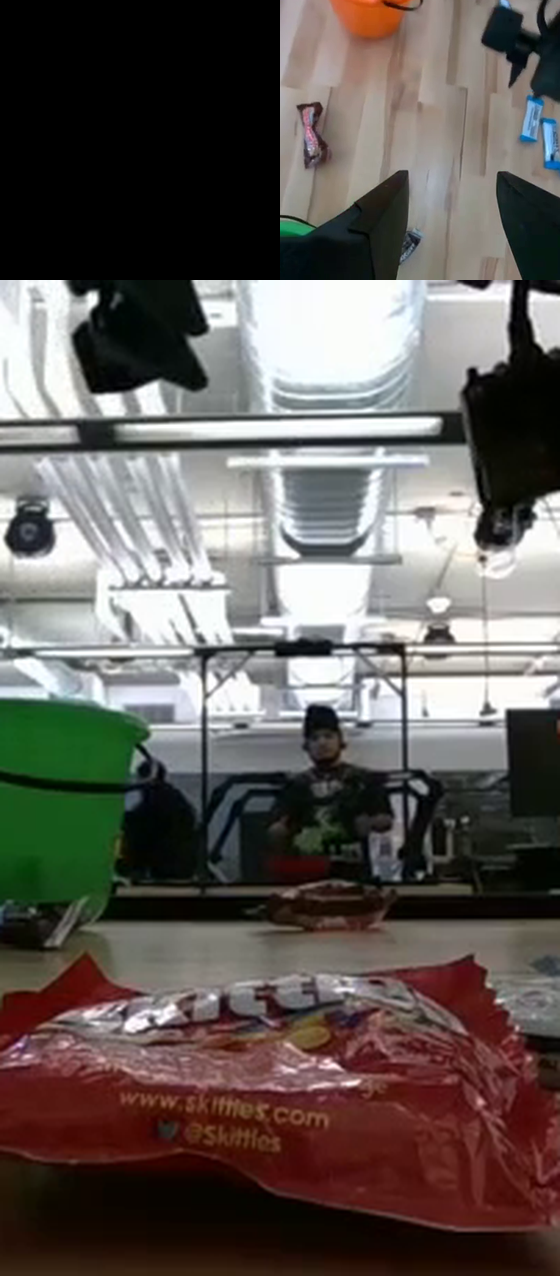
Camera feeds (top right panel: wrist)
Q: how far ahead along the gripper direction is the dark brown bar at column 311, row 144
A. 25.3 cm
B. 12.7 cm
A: A
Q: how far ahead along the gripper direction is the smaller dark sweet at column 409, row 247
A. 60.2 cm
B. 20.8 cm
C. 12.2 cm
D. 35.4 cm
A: B
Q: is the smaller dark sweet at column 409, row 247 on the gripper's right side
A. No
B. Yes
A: A
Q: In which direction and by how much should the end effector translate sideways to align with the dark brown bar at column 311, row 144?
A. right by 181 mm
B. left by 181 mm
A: B
